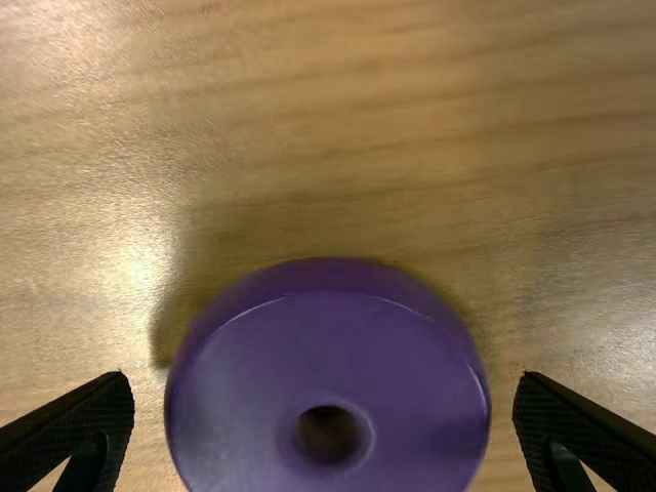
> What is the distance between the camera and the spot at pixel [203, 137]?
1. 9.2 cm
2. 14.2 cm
1.
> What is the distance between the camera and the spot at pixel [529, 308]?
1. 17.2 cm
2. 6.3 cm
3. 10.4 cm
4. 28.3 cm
3.
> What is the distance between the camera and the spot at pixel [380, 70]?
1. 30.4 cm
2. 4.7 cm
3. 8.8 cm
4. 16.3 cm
3.
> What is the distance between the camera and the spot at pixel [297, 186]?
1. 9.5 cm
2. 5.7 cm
1.
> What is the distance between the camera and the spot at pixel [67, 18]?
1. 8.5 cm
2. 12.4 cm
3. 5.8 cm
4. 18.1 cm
1.
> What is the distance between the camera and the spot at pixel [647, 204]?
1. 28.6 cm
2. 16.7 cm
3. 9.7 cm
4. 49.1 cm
3.
